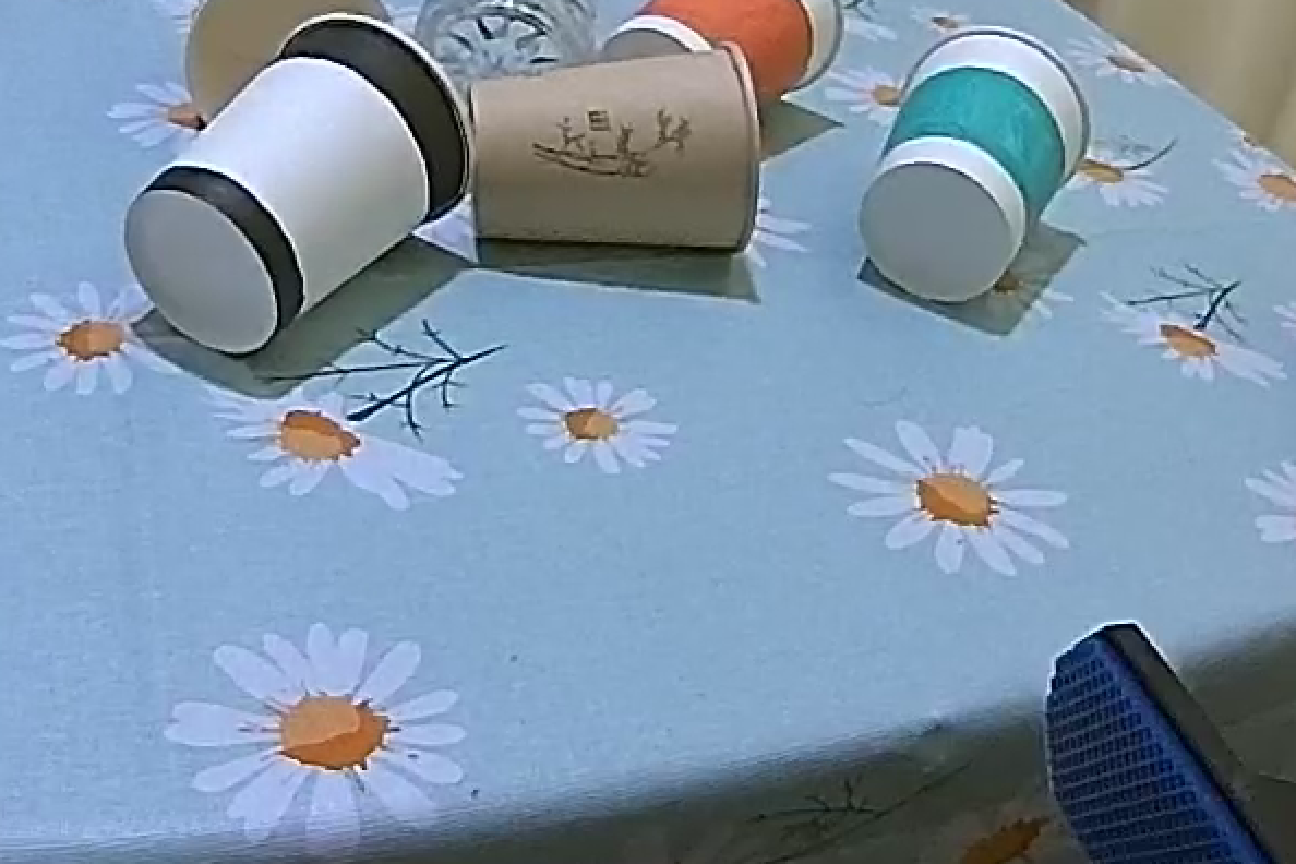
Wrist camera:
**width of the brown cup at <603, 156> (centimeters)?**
That'd be about 5.9 centimeters.

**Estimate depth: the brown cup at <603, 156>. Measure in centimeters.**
It's 41.4 centimeters away.

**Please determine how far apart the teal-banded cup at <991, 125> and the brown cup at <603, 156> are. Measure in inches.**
About 5.3 inches.

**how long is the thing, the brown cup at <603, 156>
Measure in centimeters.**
It's 8.8 centimeters long.

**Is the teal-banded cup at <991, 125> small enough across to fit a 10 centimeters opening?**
yes

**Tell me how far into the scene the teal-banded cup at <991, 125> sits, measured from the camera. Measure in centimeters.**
Roughly 43.2 centimeters.

